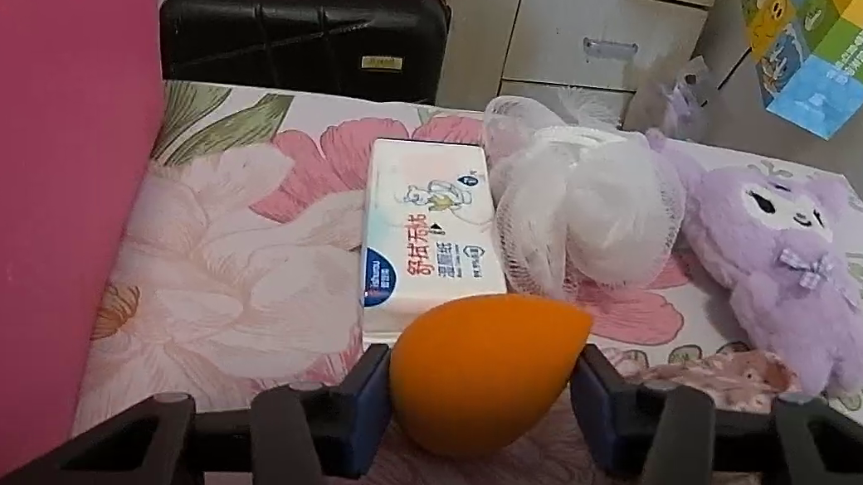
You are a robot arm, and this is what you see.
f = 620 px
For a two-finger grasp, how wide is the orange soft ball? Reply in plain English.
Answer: Edge to edge, the orange soft ball spans 0.039 m.
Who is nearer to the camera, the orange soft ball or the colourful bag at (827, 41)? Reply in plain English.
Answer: In this photo, of the orange soft ball and the colourful bag at (827, 41), the one closer to the camera is the orange soft ball.
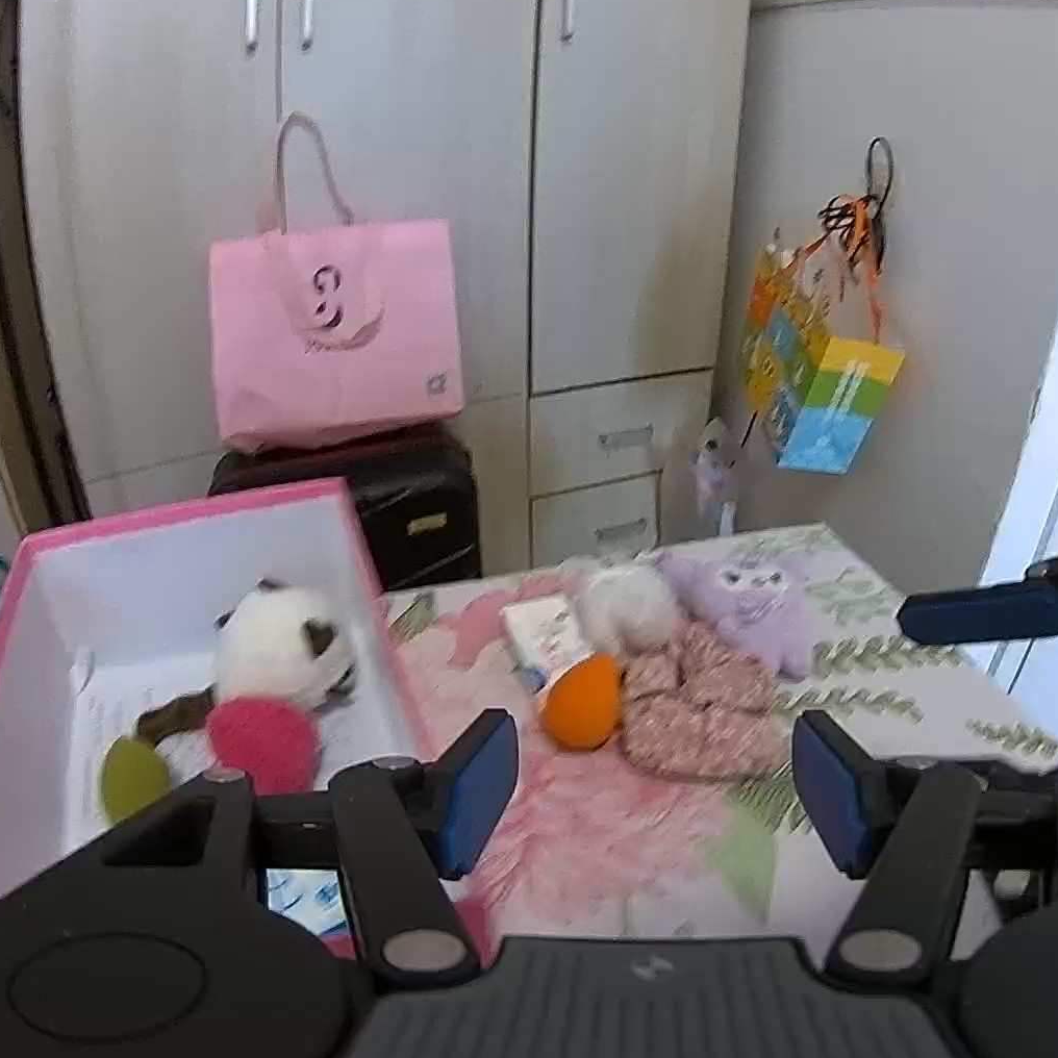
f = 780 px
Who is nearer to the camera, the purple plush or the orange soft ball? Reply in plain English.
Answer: In this photo, of the purple plush and the orange soft ball, the one closer to the camera is the orange soft ball.
